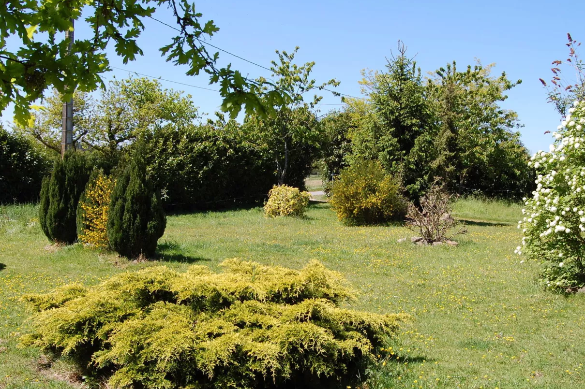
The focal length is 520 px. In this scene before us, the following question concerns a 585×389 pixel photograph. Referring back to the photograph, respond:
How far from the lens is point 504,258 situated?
409 inches

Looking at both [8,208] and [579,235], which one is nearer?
[579,235]

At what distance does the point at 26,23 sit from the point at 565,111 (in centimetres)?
761

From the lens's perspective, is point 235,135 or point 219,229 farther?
point 235,135

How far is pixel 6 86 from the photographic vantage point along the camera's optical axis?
2.39m

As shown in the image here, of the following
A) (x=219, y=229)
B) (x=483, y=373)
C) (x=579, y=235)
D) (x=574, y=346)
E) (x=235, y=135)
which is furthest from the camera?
(x=235, y=135)

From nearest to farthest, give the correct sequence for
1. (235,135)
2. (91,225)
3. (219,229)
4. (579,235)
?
(579,235)
(91,225)
(219,229)
(235,135)

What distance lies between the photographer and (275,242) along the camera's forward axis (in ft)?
39.6

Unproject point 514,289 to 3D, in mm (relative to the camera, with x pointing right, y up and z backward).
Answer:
(3442, -1473, -7946)

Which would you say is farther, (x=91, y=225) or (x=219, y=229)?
(x=219, y=229)

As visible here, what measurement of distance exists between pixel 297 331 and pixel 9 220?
40.4ft

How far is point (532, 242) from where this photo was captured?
7.97m

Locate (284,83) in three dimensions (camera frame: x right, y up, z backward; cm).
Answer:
(-33, 483, -2257)

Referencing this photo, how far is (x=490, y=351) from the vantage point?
5.23 meters

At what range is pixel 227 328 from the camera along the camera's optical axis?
4.08 m

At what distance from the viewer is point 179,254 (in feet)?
32.5

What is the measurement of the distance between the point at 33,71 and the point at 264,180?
20.6 metres

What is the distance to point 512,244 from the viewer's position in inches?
491

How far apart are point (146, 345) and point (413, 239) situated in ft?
31.0

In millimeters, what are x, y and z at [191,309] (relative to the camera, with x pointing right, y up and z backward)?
(-869, -995, -4429)

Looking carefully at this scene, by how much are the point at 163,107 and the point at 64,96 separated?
773 inches

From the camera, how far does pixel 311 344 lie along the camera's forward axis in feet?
12.8

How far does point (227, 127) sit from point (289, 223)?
7.13 metres
